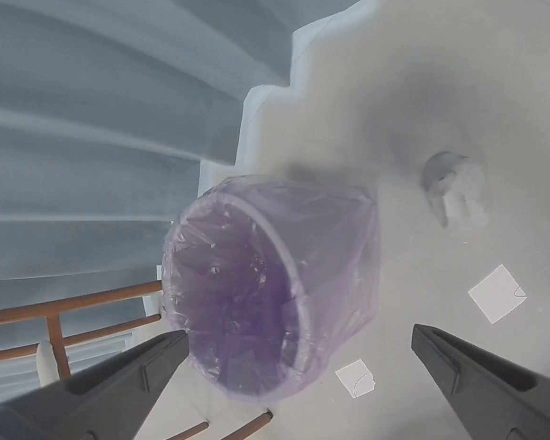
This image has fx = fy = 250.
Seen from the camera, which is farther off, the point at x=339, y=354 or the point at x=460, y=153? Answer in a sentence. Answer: My answer is the point at x=339, y=354.
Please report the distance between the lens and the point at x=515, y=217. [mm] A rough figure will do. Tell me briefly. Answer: Depth: 239 mm.
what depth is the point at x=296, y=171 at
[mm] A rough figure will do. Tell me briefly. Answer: Looks like 479 mm.
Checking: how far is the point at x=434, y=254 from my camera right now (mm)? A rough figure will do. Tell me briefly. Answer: 317 mm.
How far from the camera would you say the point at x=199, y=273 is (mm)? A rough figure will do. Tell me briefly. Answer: 339 mm.
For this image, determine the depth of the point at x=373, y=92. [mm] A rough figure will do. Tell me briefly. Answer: About 372 mm.
